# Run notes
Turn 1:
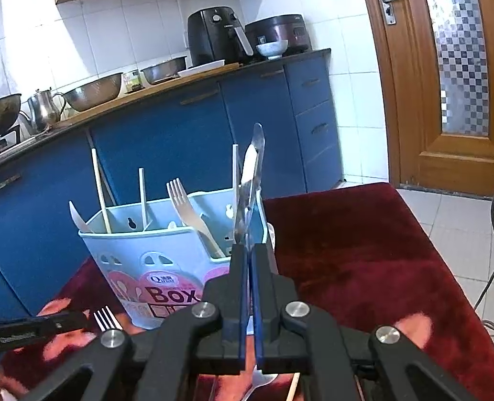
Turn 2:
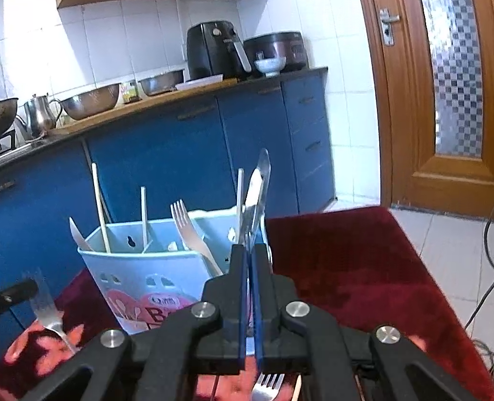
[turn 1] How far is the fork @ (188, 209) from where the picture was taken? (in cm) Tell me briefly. 27.7 centimetres, roughly.
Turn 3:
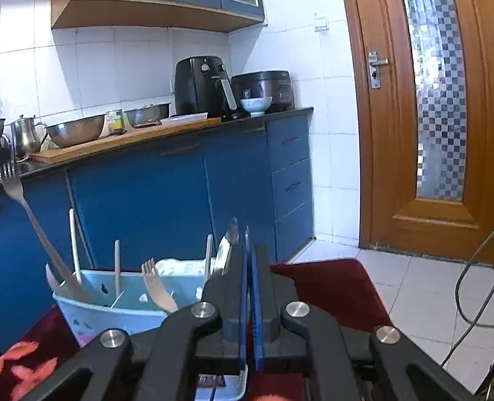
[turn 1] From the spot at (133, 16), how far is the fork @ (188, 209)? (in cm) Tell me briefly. Roughly 129.2 centimetres.
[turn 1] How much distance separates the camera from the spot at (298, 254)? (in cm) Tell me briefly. The camera is 39.3 centimetres from the spot at (298, 254).
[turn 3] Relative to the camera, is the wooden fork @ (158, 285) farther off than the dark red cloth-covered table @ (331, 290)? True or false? false
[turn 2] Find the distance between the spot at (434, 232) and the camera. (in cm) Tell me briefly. About 122.5 centimetres from the camera.
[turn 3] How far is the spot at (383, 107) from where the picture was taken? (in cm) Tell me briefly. It's 126.8 centimetres away.
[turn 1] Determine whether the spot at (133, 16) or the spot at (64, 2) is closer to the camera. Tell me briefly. The spot at (64, 2) is closest.
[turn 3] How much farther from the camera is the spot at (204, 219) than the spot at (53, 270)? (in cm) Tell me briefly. Around 41.0 centimetres deeper.
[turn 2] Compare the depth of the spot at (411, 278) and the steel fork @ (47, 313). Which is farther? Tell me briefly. The spot at (411, 278) is farther.
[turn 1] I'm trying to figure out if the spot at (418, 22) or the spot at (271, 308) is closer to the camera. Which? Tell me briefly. Pretty sure it's the spot at (271, 308).
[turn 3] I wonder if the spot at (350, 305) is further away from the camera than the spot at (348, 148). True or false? false
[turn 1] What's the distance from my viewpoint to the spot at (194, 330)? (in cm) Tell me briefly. Somewhere near 7.3 centimetres.
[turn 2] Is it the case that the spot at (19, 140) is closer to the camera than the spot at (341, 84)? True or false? true
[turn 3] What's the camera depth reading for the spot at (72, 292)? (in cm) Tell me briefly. Depth: 28.2 centimetres.
